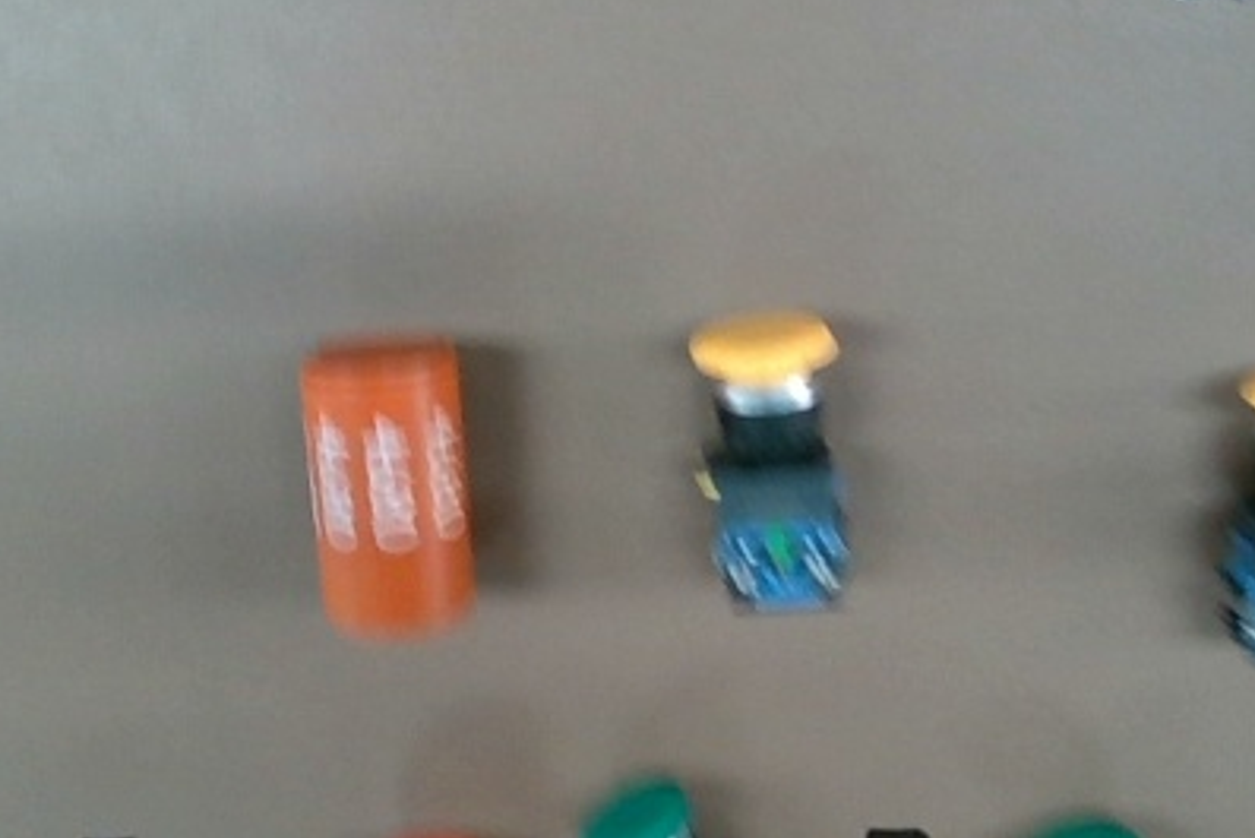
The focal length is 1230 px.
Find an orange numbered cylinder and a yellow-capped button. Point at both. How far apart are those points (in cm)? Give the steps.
Orange numbered cylinder: at (384, 434), depth ≈ 34.1 cm
Yellow-capped button: at (757, 346), depth ≈ 33.4 cm
Gap across the image ≈ 10.6 cm
Depth gap = 34.1 - 33.4 = 0.7 cm
Total distance = √(gap across the image² + depth gap²) = √(10.6² + 0.7²) = 10.6 cm
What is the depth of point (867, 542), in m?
0.366
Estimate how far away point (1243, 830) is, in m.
0.370
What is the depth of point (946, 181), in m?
0.335
